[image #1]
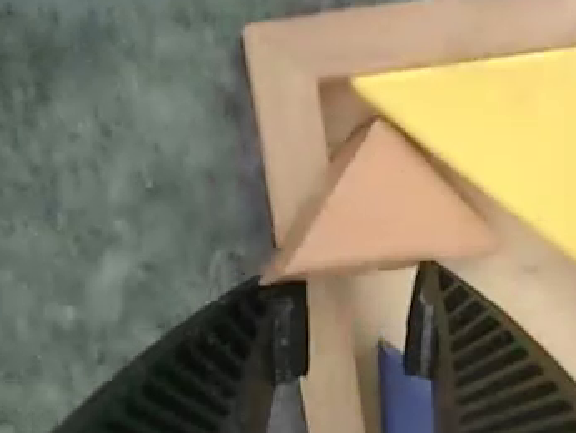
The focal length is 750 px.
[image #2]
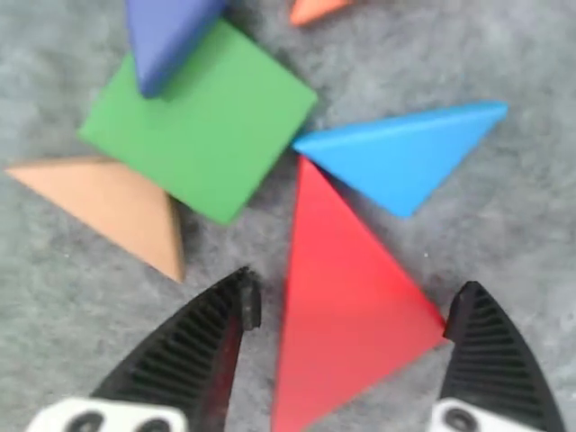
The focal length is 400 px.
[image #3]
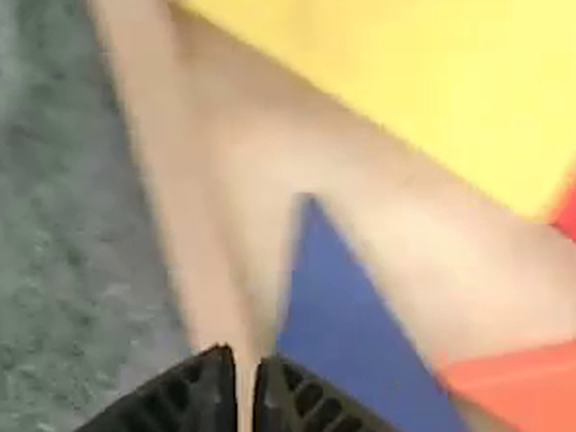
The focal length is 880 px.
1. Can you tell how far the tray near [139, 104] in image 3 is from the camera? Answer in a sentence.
The range from the camera to the tray near [139, 104] in image 3 is 0.140 metres.
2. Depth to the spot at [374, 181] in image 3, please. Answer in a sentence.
The spot at [374, 181] in image 3 lies at roughly 0.148 metres from the camera.
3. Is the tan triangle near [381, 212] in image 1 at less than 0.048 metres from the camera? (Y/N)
N.
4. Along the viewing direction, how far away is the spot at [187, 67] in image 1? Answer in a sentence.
The spot at [187, 67] in image 1 is at a depth of 0.124 metres.
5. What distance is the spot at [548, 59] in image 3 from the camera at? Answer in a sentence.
The camera depth at the spot at [548, 59] in image 3 is 0.139 metres.
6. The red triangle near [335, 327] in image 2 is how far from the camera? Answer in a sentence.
Along the camera's viewing axis, the red triangle near [335, 327] in image 2 is 0.110 metres out.
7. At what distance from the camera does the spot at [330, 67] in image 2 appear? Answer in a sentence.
Relative to the camera, the spot at [330, 67] in image 2 sits at a depth of 0.090 metres.
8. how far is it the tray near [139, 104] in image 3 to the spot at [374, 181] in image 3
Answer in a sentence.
As the crow flies, the tray near [139, 104] in image 3 to the spot at [374, 181] in image 3 is 0.041 metres.
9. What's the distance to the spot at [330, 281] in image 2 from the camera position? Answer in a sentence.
The spot at [330, 281] in image 2 lies at roughly 0.104 metres from the camera.
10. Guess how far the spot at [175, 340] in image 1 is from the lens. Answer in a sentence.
The spot at [175, 340] in image 1 is at a depth of 0.107 metres.
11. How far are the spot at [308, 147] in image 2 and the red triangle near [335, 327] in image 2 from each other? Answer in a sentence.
Between the spot at [308, 147] in image 2 and the red triangle near [335, 327] in image 2, the distance is 0.050 metres.
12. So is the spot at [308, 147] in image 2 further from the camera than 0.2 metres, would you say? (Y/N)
N.
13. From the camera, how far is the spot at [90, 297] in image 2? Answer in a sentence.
The estimated depth of the spot at [90, 297] in image 2 from the camera is 0.115 metres.
